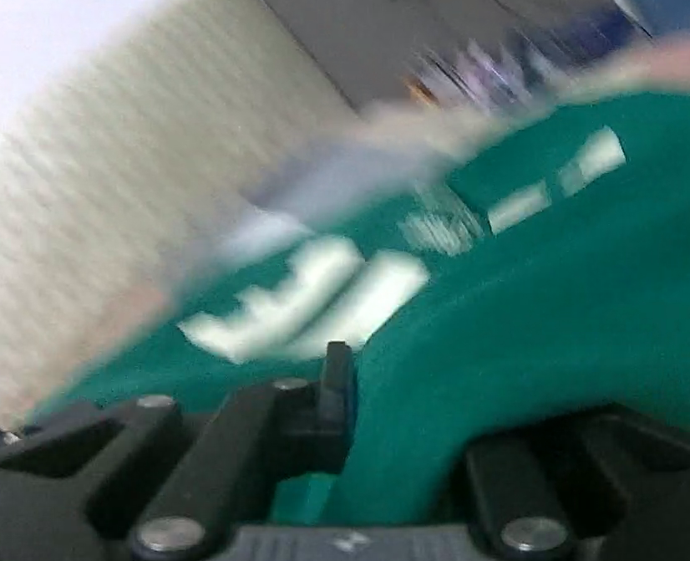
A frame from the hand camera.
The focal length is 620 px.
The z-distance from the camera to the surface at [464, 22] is 1447 millimeters.
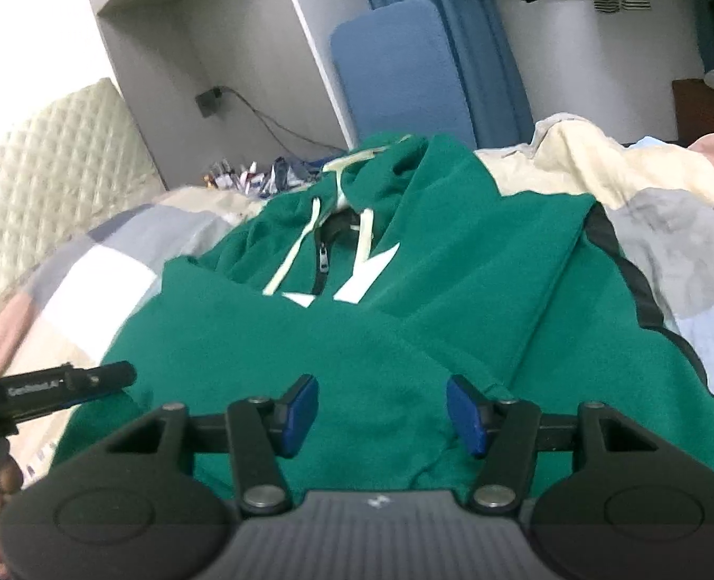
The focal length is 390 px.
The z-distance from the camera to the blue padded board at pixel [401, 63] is 1097 millimeters.
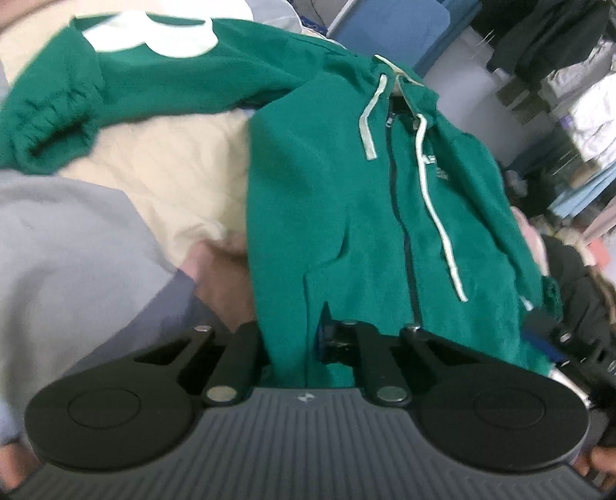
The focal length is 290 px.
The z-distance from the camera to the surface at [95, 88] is 161 millimeters.
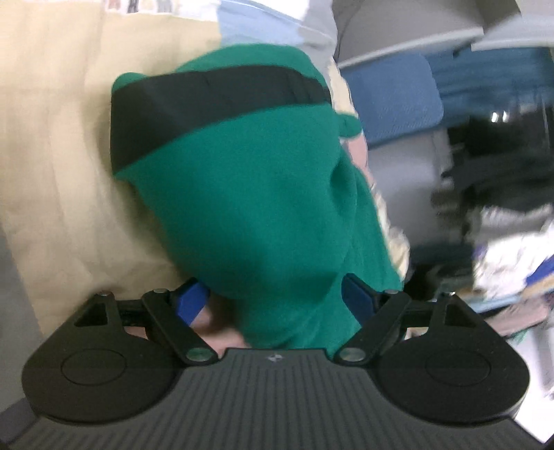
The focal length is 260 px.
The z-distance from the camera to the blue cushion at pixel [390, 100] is 1097 millimeters.
